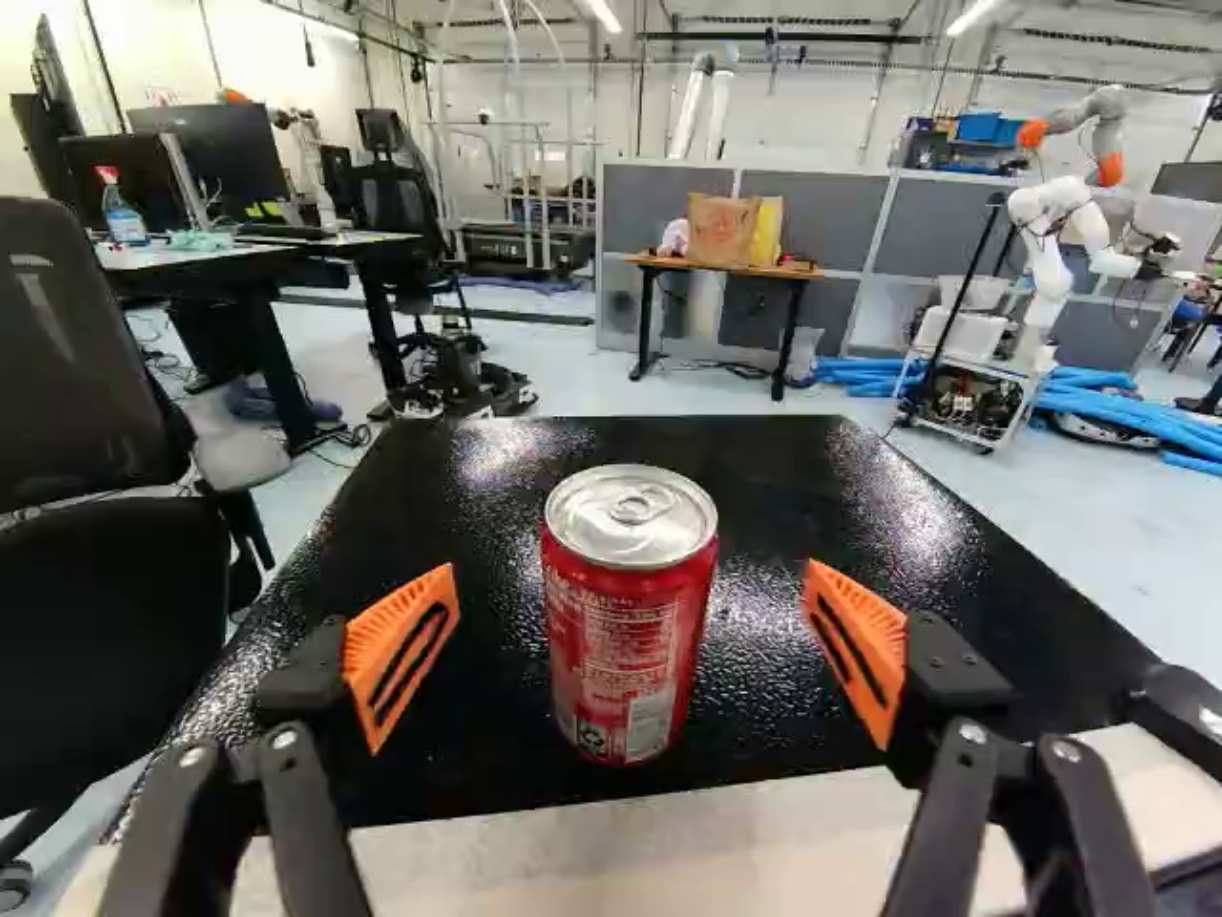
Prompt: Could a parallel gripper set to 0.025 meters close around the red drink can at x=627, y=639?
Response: No

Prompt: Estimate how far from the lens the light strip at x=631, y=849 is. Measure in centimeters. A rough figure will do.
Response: 15 centimeters

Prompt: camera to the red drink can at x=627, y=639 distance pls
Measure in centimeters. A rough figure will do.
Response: 14 centimeters

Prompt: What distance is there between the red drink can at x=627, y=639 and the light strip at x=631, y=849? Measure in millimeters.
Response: 73 millimeters

